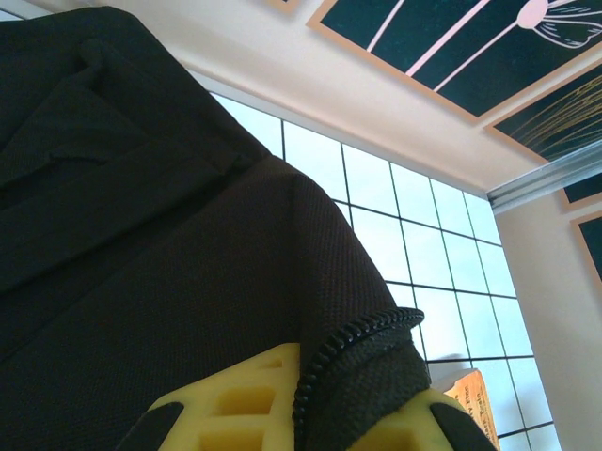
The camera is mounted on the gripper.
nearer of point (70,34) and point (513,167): Point (70,34).
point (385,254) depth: 49.8 centimetres.
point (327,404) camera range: 6.3 centimetres.
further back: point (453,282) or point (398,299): Point (453,282).
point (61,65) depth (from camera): 27.2 centimetres.
